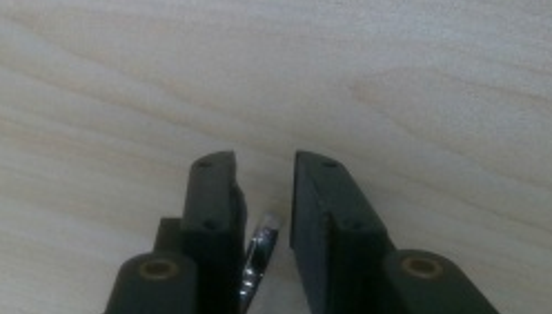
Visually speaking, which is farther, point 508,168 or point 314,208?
point 508,168

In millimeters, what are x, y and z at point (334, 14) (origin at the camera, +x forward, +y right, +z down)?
(121, 14, -35)

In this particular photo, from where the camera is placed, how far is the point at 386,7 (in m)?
0.120

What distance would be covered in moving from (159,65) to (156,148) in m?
0.022

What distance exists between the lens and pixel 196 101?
0.408 feet

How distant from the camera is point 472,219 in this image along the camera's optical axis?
12.2 cm

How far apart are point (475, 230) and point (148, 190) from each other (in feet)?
0.270

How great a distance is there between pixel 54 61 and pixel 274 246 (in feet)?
0.254

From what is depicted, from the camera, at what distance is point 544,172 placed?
121mm

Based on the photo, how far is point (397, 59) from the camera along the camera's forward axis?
0.396 feet

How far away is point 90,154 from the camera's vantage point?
0.417 feet

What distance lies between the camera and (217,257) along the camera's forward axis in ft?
0.244

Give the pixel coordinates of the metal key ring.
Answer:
(259,259)

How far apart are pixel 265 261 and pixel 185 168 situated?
0.032 m

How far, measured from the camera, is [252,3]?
0.399ft

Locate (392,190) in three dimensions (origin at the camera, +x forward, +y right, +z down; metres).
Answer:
(0.123, 0.028, 0.008)

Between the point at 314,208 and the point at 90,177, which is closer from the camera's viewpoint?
the point at 314,208
